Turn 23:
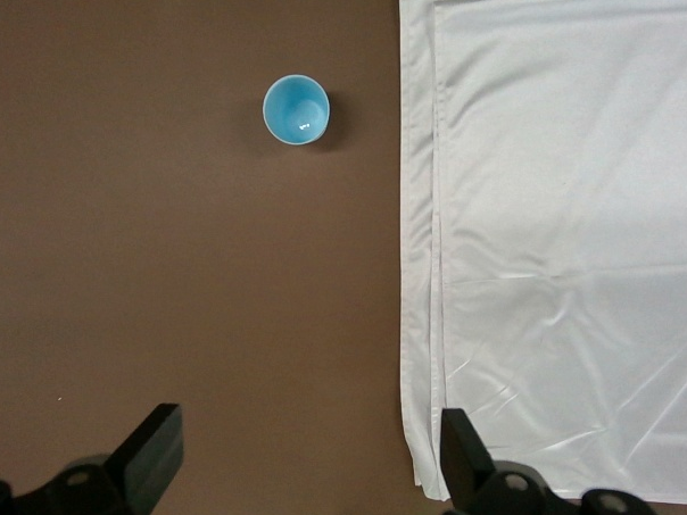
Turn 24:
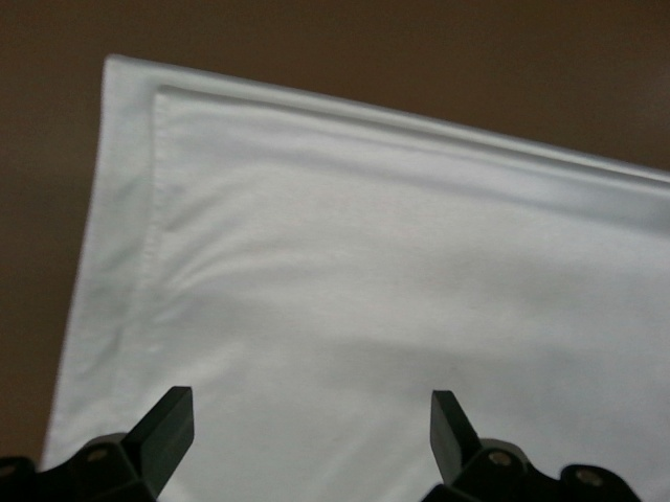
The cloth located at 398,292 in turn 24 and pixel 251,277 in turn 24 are 107 millimetres apart.
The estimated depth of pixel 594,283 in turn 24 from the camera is 296 millimetres.
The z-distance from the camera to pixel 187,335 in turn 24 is 297 millimetres.
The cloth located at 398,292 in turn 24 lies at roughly 295 millimetres from the camera.
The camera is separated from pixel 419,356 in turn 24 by 298 millimetres.
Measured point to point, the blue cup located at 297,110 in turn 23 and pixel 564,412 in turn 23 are 555 millimetres apart.
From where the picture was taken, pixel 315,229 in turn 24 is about 292 millimetres away.
